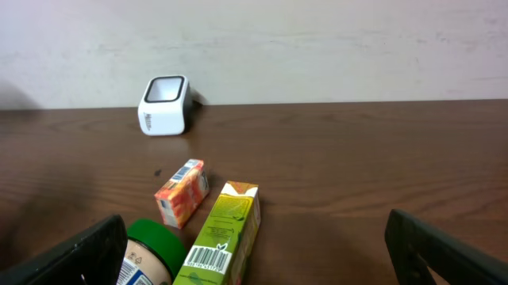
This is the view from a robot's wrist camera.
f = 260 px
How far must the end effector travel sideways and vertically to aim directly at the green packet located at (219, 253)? Left 26mm and down 98mm
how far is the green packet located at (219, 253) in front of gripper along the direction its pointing 79mm
